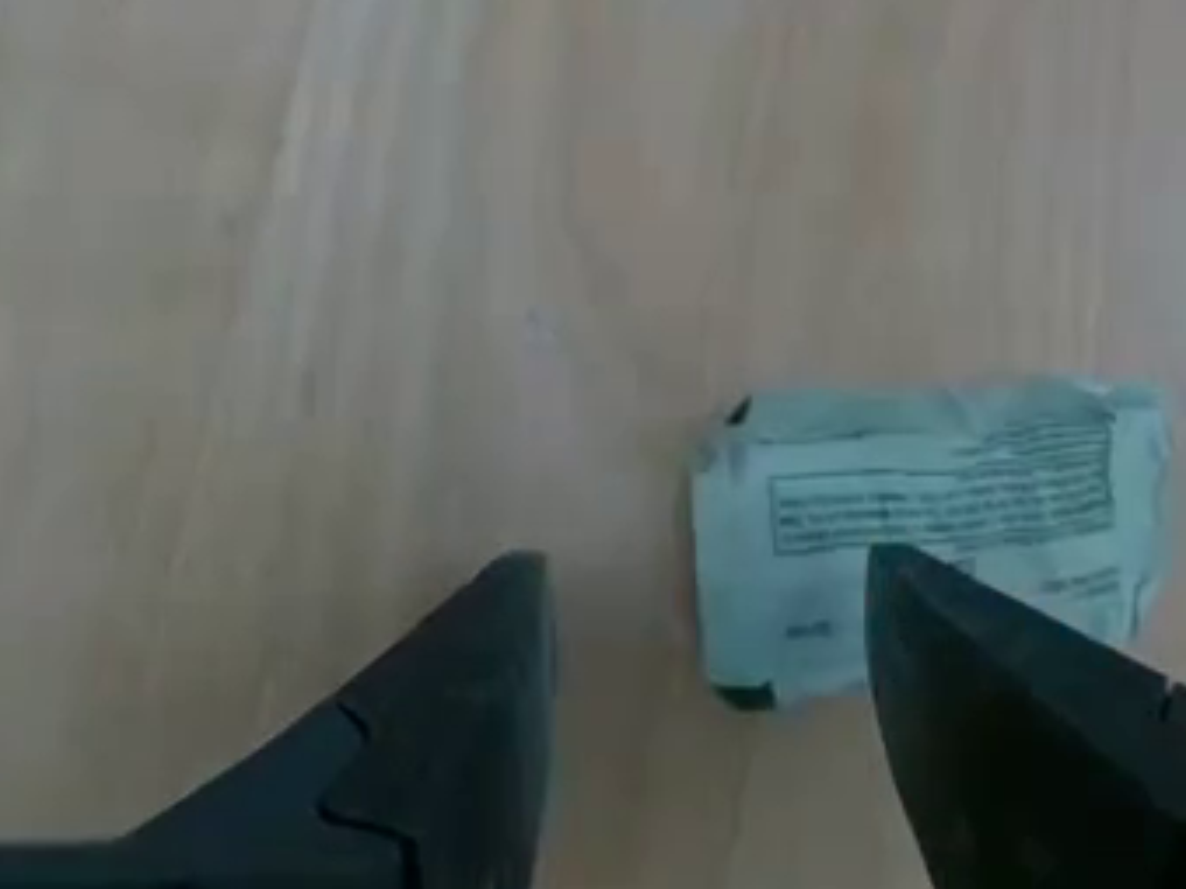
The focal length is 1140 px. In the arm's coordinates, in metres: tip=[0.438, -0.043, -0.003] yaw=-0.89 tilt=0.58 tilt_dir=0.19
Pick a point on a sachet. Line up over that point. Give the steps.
Sachet: pixel (935, 530)
Spot straight below the gripper: (698, 584)
Offset right in the picture ≈ 0.024 m
Offset up in the picture ≈ 0.005 m
Picture right, in the arm's axes = (cos(yaw), sin(yaw)) = (cos(-0.89), sin(-0.89)) = (0.629, -0.777)
Picture up, in the arm's axes = (-sin(yaw), cos(yaw)) = (0.777, 0.629)
Move = offset right · picture right + offset up · picture up = 0.024 · (0.629, -0.777) + 0.005 · (0.777, 0.629) = (0.019, -0.016) m
Target = tip + move = (0.438, -0.043) + (0.019, -0.016) = (0.457, -0.059) m
Distance to move = √(0.019² + (-0.016)²) = 0.025 m
Lined up before the move (within 0.02 m)? 0.025 ≥ 0.02, so no
